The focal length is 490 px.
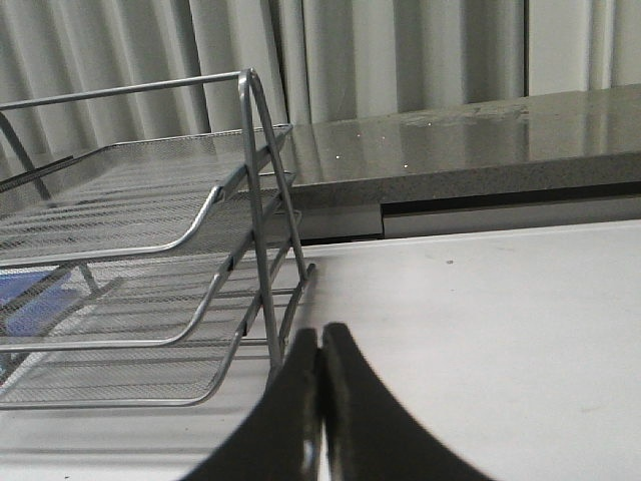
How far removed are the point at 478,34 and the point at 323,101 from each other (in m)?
0.416

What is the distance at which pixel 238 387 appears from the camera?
1.457ft

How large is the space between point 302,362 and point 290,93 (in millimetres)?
1294

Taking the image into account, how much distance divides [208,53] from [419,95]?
0.571 meters

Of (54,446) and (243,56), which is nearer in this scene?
(54,446)

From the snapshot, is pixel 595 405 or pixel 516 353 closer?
pixel 595 405

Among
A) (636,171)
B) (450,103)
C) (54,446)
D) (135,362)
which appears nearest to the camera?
(54,446)

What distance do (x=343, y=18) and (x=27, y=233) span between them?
1.029 metres

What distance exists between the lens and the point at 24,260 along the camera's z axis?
14.18 inches

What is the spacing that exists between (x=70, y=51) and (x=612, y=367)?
1474 mm

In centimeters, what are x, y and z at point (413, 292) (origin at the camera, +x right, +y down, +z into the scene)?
(10.8, 7.2, 55.9)

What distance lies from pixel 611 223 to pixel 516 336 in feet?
1.000

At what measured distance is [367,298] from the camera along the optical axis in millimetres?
561

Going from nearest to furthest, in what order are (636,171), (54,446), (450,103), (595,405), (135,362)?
(595,405) < (54,446) < (135,362) < (636,171) < (450,103)

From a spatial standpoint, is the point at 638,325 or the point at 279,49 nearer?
the point at 638,325

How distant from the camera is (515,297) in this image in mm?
520

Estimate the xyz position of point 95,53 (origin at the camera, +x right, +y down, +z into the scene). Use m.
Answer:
(-0.610, -0.482, 1.368)

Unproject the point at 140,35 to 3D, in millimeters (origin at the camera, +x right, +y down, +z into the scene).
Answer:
(-470, -514, 1323)

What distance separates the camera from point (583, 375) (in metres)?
0.398

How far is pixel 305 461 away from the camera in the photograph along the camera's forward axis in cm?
6.4

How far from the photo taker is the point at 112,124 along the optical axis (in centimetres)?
144.1

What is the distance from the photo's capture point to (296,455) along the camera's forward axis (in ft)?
0.213

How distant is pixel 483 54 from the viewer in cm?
124.4
